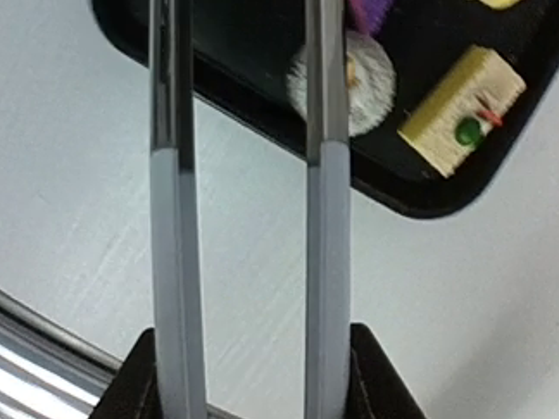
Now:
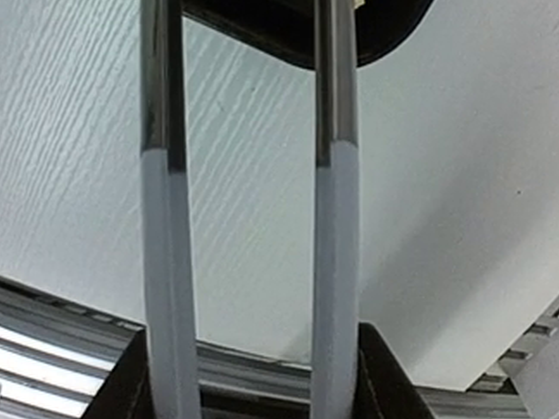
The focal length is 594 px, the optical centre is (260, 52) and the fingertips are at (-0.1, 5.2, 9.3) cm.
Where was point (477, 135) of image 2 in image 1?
[526, 279]
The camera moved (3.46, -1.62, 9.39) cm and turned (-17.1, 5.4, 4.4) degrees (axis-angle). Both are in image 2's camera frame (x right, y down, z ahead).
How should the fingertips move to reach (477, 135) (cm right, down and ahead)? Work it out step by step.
Match in image 1: (526, 279)
Lens distortion: too large to triangulate
Estimated depth: about 27.8 cm
Right of the camera: about 10.7 cm
Down from the camera: about 4.1 cm
From the fingertips = (right, down, depth) - fingertips = (10.7, 4.1, 27.8) - (-0.1, 5.2, 9.3) = (10.8, -1.1, 18.5) cm
Between the fingers? no
